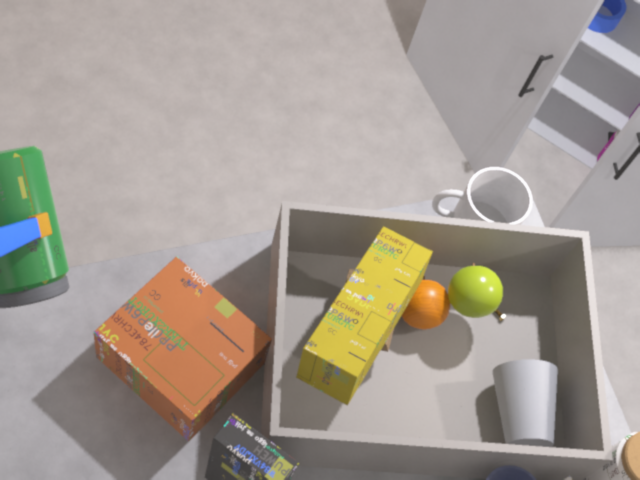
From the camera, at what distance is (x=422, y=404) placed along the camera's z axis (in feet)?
4.297

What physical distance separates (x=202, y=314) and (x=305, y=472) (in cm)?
23.1

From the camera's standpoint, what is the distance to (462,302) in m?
1.293

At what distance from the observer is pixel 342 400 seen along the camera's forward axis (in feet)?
3.894

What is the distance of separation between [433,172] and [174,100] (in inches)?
26.51

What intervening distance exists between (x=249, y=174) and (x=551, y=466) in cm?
141.8

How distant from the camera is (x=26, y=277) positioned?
997 mm

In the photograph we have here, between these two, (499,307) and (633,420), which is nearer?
(499,307)

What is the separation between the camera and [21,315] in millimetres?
1285

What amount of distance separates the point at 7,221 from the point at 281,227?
0.375m

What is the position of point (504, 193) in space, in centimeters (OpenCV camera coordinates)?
(25.6, -6.5, 142.4)

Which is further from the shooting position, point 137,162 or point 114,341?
point 137,162

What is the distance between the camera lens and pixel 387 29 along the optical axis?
2.769 meters

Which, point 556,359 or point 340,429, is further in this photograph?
point 556,359

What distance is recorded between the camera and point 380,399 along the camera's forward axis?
4.279ft

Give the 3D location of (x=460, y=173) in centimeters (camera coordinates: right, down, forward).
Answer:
(35.5, -16.8, 259.3)

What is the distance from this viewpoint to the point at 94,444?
122.6cm
